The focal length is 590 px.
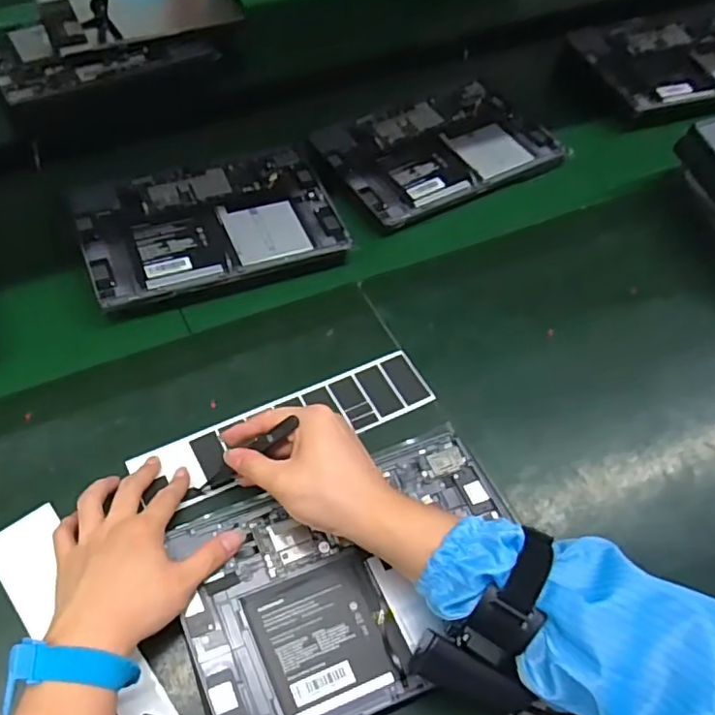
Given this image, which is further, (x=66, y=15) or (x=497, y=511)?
(x=66, y=15)

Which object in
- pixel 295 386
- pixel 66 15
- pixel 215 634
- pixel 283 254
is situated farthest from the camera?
pixel 66 15

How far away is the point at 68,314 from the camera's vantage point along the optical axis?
1.795ft

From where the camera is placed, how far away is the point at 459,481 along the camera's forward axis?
1.559 feet

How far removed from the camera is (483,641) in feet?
1.195

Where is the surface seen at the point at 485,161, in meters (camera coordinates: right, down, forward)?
(0.133, -0.208, 0.740)

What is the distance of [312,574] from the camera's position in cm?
41.2

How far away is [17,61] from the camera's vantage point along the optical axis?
2.372 ft

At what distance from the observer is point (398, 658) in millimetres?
386

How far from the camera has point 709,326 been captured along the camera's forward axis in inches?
25.87

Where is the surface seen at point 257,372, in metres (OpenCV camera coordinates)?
(-0.090, 0.015, 0.518)

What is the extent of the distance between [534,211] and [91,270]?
473 mm

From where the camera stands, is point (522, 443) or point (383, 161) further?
point (383, 161)

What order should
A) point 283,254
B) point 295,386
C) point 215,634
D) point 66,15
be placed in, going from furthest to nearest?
point 66,15 → point 283,254 → point 295,386 → point 215,634

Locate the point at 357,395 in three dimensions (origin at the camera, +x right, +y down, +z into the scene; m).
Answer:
(-0.003, 0.037, 0.535)

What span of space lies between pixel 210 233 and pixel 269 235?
58mm

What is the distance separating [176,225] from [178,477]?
26.8 centimetres

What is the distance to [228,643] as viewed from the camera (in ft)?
1.219

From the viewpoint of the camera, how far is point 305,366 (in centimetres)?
53.4

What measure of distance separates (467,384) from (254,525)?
0.239 metres

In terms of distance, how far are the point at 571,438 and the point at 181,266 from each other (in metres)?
0.381

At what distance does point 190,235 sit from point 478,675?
45.9 cm

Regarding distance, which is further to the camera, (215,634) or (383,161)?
(383,161)
